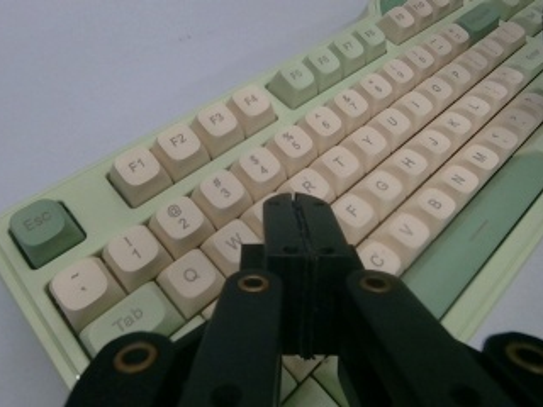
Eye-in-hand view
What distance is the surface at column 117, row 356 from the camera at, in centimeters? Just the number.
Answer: 5.5
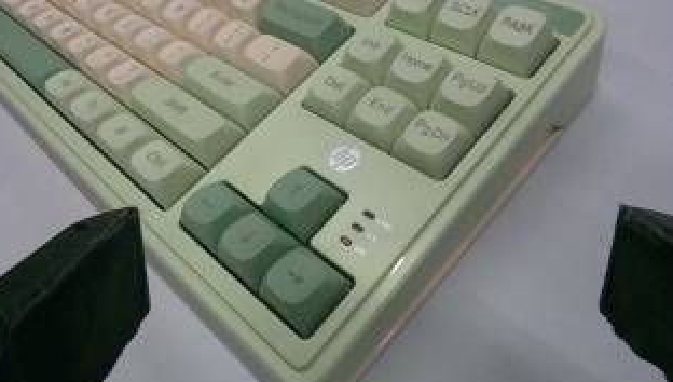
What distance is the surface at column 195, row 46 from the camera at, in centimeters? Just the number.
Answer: 19.1
